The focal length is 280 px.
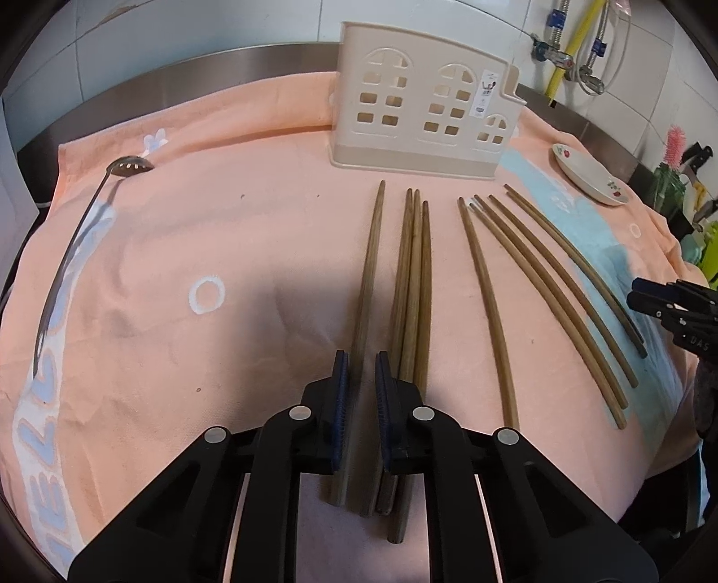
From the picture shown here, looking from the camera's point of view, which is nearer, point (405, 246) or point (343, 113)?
point (405, 246)

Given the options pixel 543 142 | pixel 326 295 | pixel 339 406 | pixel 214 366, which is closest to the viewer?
pixel 339 406

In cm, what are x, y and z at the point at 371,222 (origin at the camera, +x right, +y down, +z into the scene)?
(0.8, -5.1, 20.3)

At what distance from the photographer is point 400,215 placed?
21.3 cm

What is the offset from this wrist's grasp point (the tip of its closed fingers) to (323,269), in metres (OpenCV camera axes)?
(-0.023, -0.047, 0.040)

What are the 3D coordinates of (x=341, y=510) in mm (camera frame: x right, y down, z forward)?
(-9, 97, 93)

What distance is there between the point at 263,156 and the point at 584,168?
0.59 metres

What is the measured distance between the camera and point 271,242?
0.18m

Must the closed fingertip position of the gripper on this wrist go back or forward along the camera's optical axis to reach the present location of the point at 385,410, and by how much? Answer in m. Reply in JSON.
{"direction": "back", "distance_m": 0.047}

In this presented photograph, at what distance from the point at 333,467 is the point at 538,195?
367 mm

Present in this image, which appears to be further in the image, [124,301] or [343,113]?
[343,113]

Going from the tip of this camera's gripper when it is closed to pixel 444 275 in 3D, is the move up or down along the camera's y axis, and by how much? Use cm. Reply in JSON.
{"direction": "up", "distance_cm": 4.4}

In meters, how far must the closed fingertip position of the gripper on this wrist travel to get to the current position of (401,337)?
0.03

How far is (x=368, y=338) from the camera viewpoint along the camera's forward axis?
0.481 feet

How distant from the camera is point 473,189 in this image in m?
0.26

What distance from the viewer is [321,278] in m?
0.17

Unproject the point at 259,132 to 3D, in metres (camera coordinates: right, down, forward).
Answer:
(-0.118, -0.181, 0.265)

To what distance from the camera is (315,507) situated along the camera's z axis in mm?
92

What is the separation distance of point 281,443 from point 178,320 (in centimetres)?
11.4

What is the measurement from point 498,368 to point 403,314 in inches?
2.61

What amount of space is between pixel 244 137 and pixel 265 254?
18.9 centimetres

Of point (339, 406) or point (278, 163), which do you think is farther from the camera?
point (278, 163)

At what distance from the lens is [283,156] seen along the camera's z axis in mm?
248

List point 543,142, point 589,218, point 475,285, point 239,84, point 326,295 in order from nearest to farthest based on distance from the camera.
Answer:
point 326,295
point 475,285
point 239,84
point 589,218
point 543,142

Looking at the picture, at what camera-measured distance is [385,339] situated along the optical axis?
5.81 inches

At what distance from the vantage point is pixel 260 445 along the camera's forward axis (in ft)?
0.20

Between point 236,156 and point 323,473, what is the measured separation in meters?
0.28
